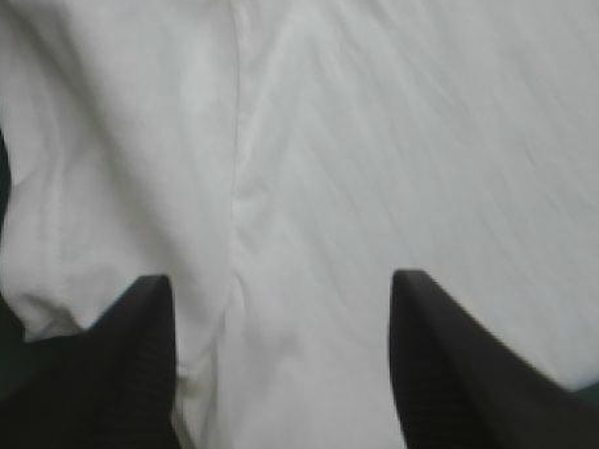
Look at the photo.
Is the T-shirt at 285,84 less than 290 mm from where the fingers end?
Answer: Yes
